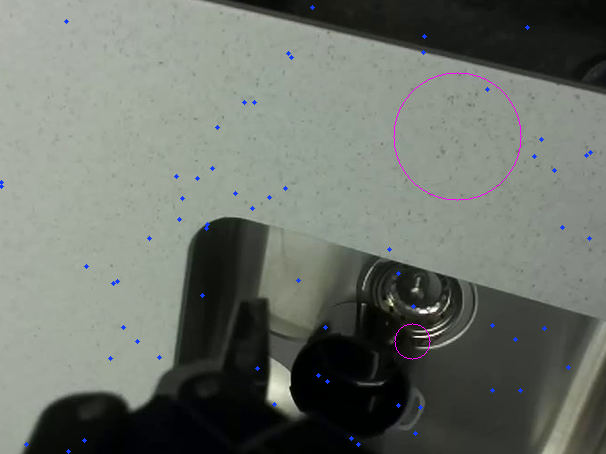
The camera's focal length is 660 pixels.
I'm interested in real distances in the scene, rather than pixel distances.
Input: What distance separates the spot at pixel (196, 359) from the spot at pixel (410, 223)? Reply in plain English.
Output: In the real scene, the spot at pixel (196, 359) and the spot at pixel (410, 223) are separated by 26.7 cm, point to point.
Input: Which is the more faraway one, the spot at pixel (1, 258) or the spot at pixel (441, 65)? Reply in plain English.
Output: Between the spot at pixel (1, 258) and the spot at pixel (441, 65), the greater distance from the camera belongs to the spot at pixel (1, 258).
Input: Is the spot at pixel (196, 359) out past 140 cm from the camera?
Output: No
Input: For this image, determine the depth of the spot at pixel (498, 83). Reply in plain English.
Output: Measured from the camera, the spot at pixel (498, 83) is 42.8 cm away.
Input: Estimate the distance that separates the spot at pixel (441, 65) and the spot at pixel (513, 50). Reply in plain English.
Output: Measured point to point, the spot at pixel (441, 65) and the spot at pixel (513, 50) are 85.1 cm apart.
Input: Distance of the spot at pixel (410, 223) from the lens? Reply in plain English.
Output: The spot at pixel (410, 223) has a depth from the camera of 47.7 cm.
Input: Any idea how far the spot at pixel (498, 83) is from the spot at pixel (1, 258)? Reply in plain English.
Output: Taking depth into account, the spot at pixel (498, 83) and the spot at pixel (1, 258) are 43.7 cm apart.
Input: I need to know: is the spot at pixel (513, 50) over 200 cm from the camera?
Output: No
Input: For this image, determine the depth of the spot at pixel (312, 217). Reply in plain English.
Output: By my estimate, the spot at pixel (312, 217) is 49.4 cm from the camera.
